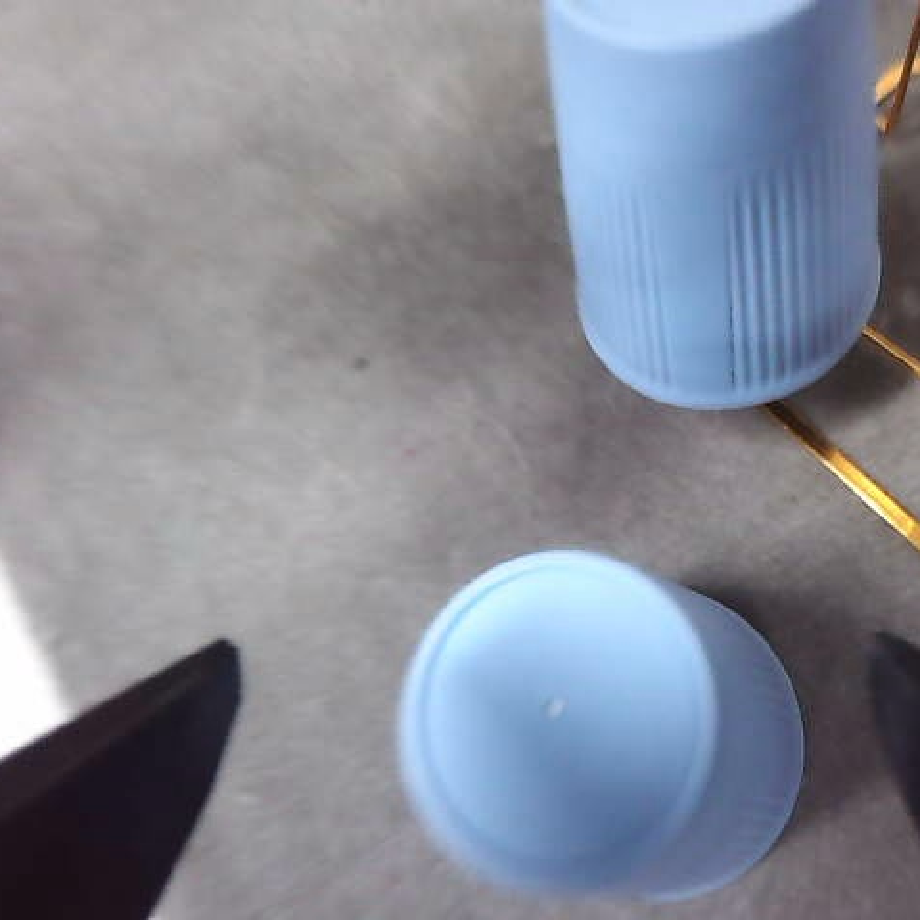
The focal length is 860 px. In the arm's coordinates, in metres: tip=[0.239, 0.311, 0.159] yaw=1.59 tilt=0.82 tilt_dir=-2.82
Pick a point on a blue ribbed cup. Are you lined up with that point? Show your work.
Blue ribbed cup: at (715, 119)
Where the gripper would land, going straight down: (608, 693)
Gap right in the image ≈ 0.028 m
Gap up in the image ≈ 0.095 m
Image right, in the arm's axes = (cos(yaw), sin(yaw)) = (cos(1.59), sin(1.59)) = (-0.019, 1.000)
Image up, in the arm's axes = (-sin(yaw), cos(yaw)) = (-1.000, -0.019)
Move = gap right · image right + gap up · image up = 0.028 · (-0.019, 1.000) + 0.095 · (-1.000, -0.019) = (-0.096, 0.026) m
Goal = tip + move = (0.239, 0.311) + (-0.096, 0.026) = (0.143, 0.337) m
Distance to move = √((-0.096)² + 0.026²) = 0.099 m
Lined up (within 0.02 m)? 0.099 ≥ 0.02, so no
